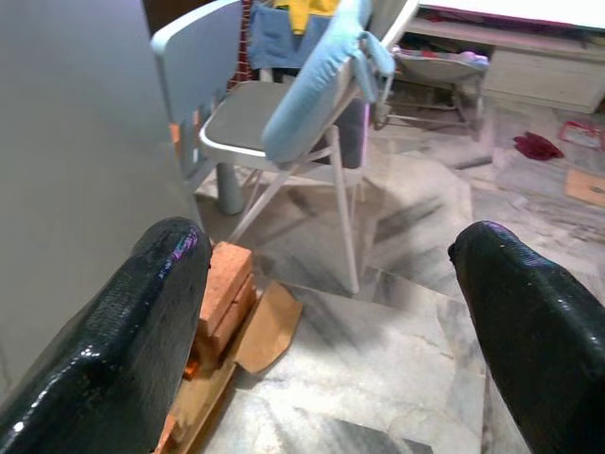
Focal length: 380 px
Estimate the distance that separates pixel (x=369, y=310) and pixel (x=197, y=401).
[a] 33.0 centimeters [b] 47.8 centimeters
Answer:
b
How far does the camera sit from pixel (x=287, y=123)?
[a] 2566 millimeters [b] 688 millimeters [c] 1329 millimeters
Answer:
b
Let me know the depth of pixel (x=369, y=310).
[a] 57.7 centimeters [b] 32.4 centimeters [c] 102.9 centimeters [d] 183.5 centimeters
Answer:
c
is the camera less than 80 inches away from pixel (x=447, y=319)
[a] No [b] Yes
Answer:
b
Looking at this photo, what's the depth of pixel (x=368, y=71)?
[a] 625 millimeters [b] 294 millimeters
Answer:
a
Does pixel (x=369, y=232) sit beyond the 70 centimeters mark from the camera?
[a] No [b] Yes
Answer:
b
